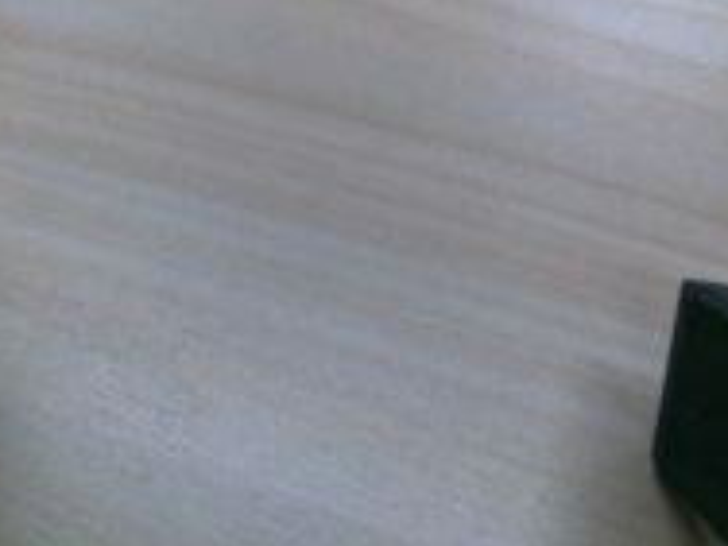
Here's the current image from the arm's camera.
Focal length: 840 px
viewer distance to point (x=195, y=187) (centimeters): 14.6
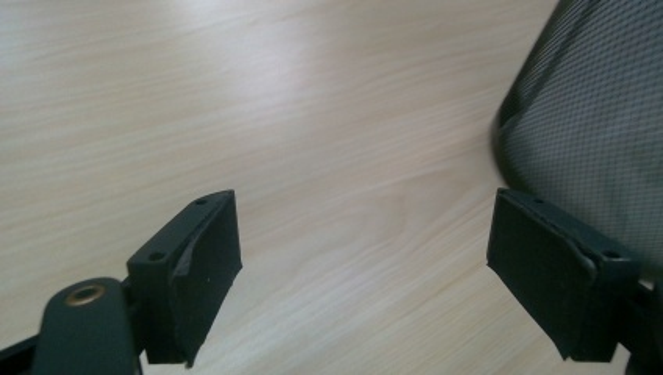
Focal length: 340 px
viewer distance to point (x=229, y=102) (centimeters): 26.0
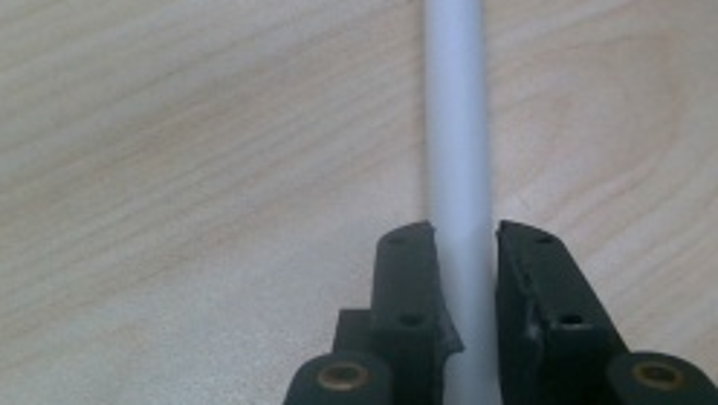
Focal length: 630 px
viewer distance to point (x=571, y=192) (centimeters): 12.2
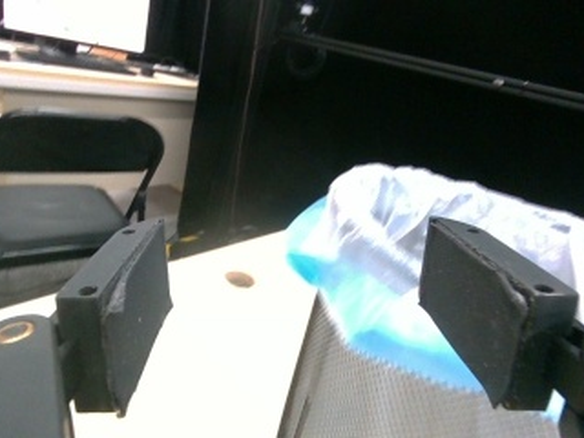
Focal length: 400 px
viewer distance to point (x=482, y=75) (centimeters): 124.0
